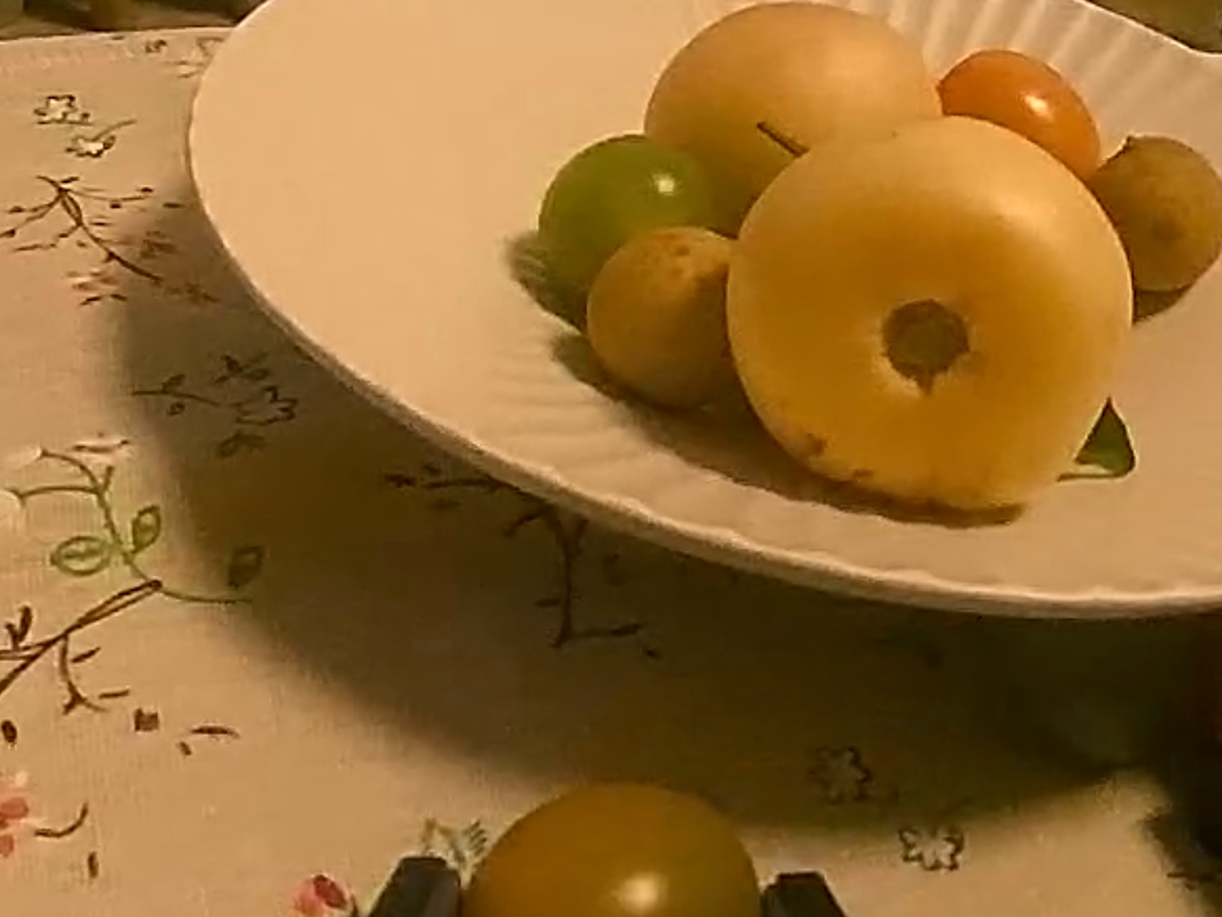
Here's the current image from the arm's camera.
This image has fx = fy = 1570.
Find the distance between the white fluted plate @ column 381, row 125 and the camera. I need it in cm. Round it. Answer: 25 centimeters
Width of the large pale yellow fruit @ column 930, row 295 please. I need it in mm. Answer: 51 millimeters
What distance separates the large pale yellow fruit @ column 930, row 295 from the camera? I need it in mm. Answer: 183 millimeters
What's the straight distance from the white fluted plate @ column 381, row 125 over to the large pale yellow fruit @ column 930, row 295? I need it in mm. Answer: 112 millimeters
